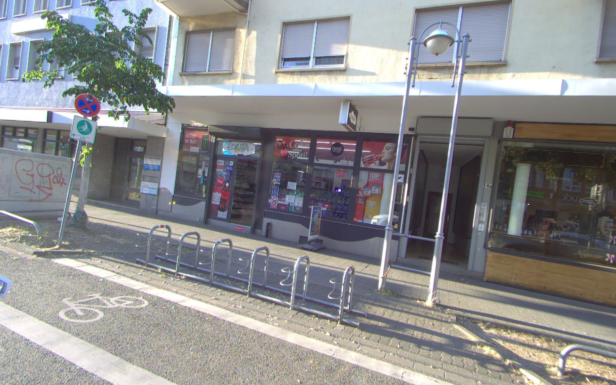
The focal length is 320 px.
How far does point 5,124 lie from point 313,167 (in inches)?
614

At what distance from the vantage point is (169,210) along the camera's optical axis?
11.4m

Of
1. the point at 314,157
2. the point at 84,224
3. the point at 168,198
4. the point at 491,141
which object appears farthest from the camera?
the point at 168,198

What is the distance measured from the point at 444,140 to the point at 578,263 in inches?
149

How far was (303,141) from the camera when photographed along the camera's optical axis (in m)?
9.41

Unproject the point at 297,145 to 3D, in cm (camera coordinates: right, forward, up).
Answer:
(-36, 949, 162)

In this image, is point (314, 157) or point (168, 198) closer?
point (314, 157)

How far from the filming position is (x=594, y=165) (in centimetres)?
673

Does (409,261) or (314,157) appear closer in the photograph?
(409,261)

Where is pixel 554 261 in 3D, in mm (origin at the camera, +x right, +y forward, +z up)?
(5333, 6890, -1276)

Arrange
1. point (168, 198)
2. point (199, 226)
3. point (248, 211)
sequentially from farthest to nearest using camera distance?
point (248, 211) → point (168, 198) → point (199, 226)

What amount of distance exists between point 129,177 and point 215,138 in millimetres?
5625

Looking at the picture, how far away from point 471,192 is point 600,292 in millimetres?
4349

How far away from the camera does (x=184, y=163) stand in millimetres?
11200

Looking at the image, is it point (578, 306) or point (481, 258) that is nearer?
point (578, 306)

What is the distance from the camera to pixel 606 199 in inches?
554

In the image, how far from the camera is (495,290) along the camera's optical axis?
669 centimetres

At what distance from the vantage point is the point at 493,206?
7353 mm

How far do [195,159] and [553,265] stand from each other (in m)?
10.6

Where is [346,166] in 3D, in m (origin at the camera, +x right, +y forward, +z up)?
(1.05, 8.85, 0.95)

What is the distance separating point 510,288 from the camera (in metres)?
7.09

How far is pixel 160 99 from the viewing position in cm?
687

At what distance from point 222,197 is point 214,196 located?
360 millimetres
